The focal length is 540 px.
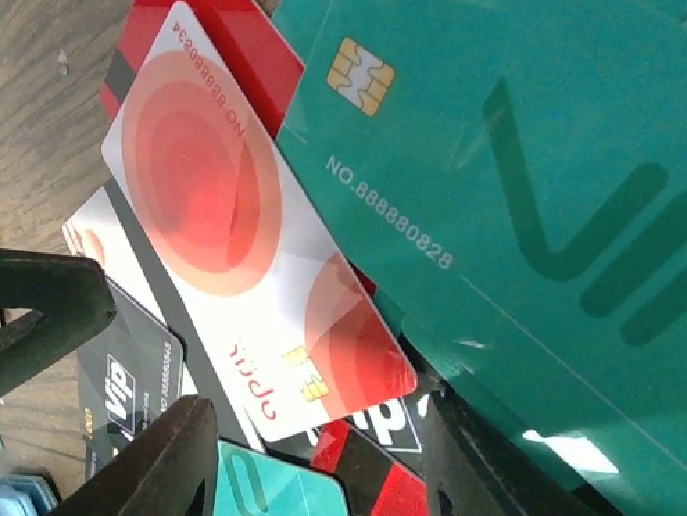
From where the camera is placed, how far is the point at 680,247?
0.217ft

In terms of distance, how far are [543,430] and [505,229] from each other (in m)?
0.032

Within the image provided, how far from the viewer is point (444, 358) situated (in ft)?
0.301

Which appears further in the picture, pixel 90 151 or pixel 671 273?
pixel 90 151

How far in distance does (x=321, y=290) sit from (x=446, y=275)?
27 millimetres

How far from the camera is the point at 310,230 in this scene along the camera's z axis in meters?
0.100

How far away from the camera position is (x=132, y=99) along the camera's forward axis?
0.396ft

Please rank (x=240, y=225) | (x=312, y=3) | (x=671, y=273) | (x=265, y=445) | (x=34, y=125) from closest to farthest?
1. (x=671, y=273)
2. (x=312, y=3)
3. (x=240, y=225)
4. (x=265, y=445)
5. (x=34, y=125)

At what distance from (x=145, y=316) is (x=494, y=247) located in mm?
107

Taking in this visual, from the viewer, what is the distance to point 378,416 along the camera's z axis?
4.23 inches

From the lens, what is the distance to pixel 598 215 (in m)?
0.070

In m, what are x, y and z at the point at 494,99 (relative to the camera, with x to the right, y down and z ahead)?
(0.020, -0.022, 0.074)

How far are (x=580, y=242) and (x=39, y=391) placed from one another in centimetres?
22.8

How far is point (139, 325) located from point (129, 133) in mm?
57

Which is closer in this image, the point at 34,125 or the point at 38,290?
the point at 38,290

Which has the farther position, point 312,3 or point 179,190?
point 179,190

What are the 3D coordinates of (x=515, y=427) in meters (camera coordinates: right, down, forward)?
(0.027, 0.027, 0.087)

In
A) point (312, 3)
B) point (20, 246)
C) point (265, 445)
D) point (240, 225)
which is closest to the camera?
point (312, 3)

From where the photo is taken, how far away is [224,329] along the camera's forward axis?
0.420 feet

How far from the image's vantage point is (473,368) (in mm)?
88

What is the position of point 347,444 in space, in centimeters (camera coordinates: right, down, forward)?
(0.1, 3.9, 11.5)

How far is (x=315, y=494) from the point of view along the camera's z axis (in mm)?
127

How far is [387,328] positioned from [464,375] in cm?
1.5
